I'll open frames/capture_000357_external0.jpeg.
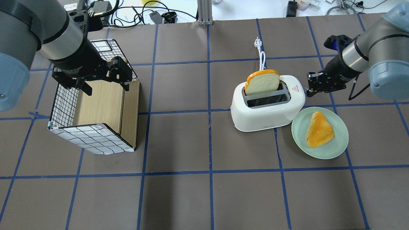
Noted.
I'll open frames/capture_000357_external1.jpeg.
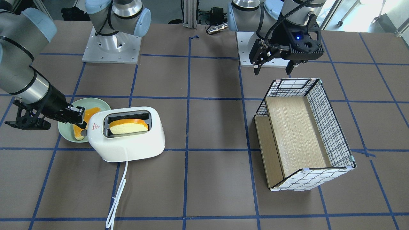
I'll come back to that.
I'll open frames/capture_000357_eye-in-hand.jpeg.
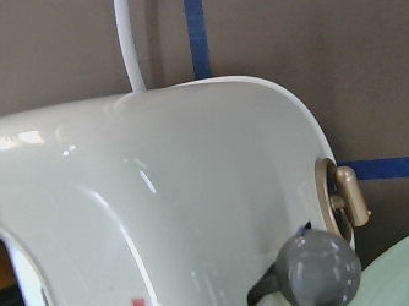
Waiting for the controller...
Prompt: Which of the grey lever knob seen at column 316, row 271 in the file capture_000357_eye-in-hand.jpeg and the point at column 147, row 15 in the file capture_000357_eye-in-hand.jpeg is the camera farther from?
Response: The point at column 147, row 15 in the file capture_000357_eye-in-hand.jpeg

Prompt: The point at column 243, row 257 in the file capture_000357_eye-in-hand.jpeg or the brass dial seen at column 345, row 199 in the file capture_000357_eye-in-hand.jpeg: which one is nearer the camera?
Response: The point at column 243, row 257 in the file capture_000357_eye-in-hand.jpeg

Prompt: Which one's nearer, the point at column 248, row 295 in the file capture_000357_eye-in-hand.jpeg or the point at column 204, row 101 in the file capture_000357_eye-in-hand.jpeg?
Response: The point at column 248, row 295 in the file capture_000357_eye-in-hand.jpeg

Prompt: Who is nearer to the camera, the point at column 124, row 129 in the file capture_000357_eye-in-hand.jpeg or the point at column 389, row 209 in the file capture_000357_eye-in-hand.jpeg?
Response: The point at column 124, row 129 in the file capture_000357_eye-in-hand.jpeg

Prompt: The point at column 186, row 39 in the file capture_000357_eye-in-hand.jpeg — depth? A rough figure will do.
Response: 30 cm

